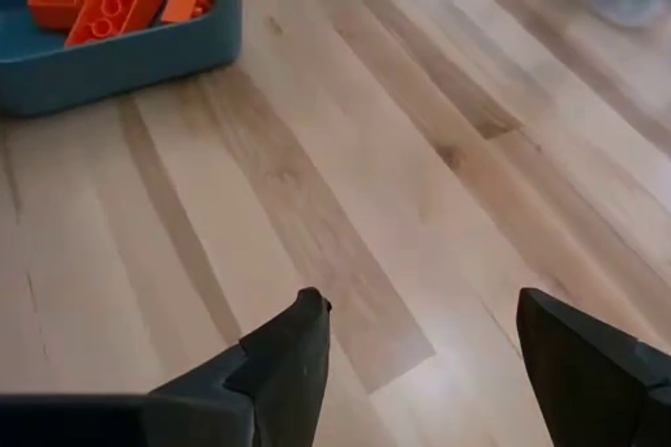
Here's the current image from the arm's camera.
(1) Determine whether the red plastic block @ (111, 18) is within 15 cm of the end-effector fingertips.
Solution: no
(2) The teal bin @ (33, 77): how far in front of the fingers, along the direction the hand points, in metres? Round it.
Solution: Roughly 0.18 m ahead of the tips.
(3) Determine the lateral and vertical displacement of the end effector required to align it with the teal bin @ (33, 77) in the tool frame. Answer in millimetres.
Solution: It's 229 mm to the left and 57 mm up.
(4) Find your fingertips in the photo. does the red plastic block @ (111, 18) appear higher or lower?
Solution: In the photo, the red plastic block @ (111, 18) appears higher than the fingertips.
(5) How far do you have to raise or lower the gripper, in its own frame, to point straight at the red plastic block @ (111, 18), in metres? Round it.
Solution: Move the gripper 0.10 m up.
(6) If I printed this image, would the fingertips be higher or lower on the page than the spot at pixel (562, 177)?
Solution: In the image, the fingertips appear lower than the spot at pixel (562, 177).
